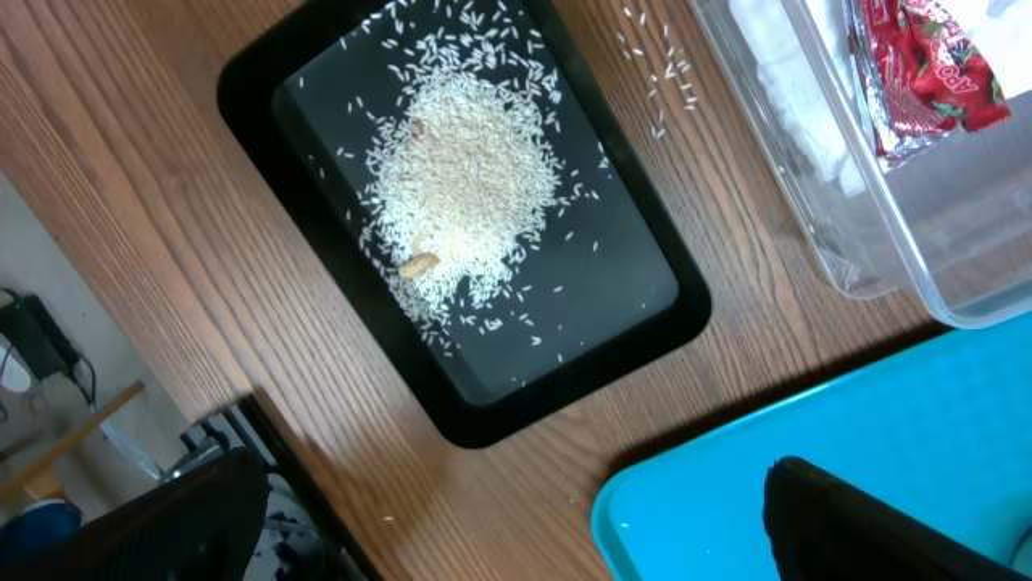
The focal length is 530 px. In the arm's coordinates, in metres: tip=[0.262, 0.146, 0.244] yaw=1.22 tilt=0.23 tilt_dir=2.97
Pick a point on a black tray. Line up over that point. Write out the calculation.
Black tray: pixel (629, 309)
Spot straight below the gripper: (534, 255)
Offset right in the picture ~ 0.063 m
Offset up in the picture ~ -0.035 m
Picture right, in the arm's axes = (cos(yaw), sin(yaw)) = (cos(1.22), sin(1.22)) = (0.344, 0.939)
Picture up, in the arm's axes = (-sin(yaw), cos(yaw)) = (-0.939, 0.344)
Move = offset right * picture right + offset up * picture up = 0.063 * (0.344, 0.939) + (-0.035) * (-0.939, 0.344) = (0.055, 0.047) m
Target = tip + move = (0.262, 0.146) + (0.055, 0.047) = (0.317, 0.193) m
Length of the move = sqrt(0.055**2 + 0.047**2) = 0.072 m
Lined up already (within 0.02 m)? 0.072 >= 0.02, so no
